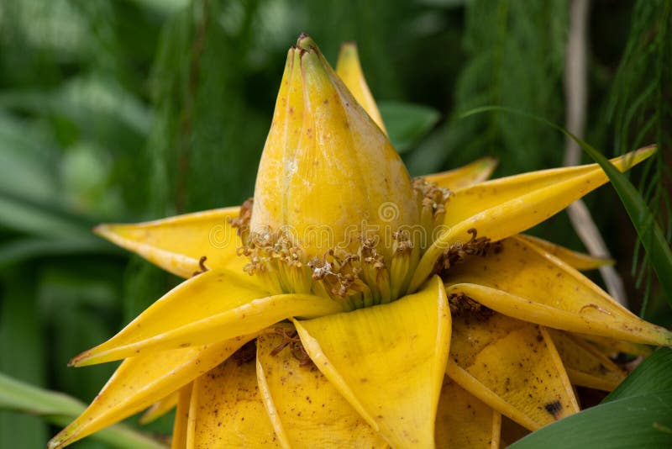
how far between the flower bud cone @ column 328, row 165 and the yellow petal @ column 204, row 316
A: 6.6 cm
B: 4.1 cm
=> A
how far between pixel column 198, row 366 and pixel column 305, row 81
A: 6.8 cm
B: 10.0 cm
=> B
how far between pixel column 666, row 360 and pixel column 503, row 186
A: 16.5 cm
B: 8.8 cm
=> B
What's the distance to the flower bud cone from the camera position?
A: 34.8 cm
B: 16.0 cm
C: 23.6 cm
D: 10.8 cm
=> A
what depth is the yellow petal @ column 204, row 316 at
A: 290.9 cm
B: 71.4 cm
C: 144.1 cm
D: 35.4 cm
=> D
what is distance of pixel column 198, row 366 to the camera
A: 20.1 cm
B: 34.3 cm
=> B
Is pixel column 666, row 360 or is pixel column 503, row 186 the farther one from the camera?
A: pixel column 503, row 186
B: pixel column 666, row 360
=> A
